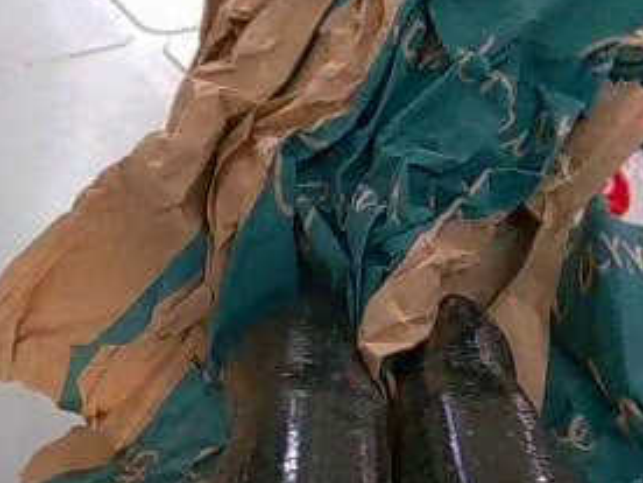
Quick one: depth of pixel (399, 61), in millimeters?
Approximately 109 mm.
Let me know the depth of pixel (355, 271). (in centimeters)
Approximately 10 cm.
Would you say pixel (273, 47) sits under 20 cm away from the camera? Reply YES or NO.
YES.
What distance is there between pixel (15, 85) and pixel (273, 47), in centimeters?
Approximately 17 cm.
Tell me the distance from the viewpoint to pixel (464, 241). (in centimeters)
Approximately 10 cm.
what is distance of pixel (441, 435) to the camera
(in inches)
Approximately 3 in.
